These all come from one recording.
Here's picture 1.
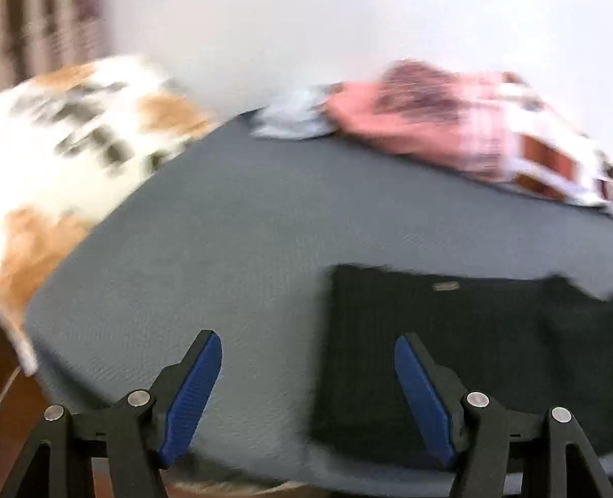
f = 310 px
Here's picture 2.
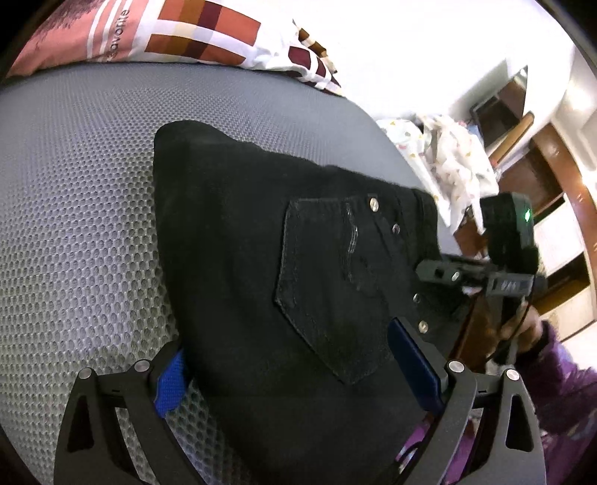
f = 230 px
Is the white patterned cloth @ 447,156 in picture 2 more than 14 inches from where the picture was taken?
Yes
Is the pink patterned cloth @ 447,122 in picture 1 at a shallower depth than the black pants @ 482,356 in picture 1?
No
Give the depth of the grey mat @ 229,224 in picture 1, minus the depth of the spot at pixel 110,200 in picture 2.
10.4 inches
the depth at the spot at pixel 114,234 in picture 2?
4.1 inches
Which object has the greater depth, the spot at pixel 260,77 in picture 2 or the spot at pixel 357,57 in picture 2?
The spot at pixel 357,57 in picture 2
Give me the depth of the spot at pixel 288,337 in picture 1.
10.3 inches
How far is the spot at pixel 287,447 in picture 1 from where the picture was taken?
7.5 inches
